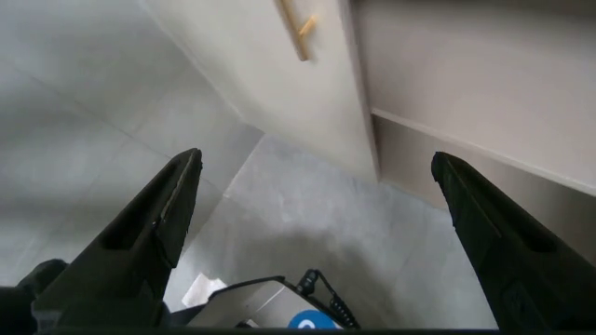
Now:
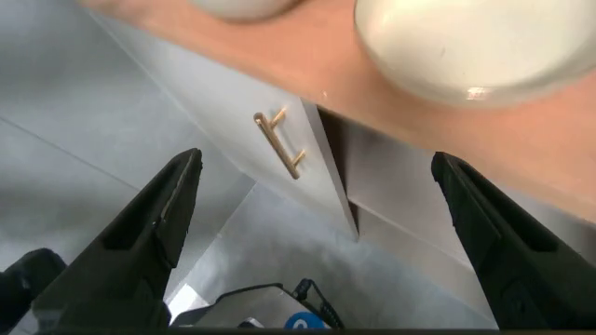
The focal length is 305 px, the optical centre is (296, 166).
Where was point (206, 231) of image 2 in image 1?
[212, 192]
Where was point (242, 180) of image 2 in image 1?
[249, 131]
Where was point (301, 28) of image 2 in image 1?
out of view
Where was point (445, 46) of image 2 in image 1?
out of view
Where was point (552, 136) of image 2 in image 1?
out of view
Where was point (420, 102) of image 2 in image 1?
out of view
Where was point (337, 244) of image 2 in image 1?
[355, 195]
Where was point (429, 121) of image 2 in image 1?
out of view
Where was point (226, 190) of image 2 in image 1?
[231, 144]
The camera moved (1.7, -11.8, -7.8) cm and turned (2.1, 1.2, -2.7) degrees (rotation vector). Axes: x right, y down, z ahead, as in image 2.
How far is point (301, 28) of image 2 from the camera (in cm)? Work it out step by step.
Match in image 1: out of view, so can't triangulate
Estimated depth: about 23.1 cm
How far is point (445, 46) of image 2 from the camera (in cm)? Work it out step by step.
Match in image 1: out of view, so can't triangulate
Estimated depth: about 19.3 cm
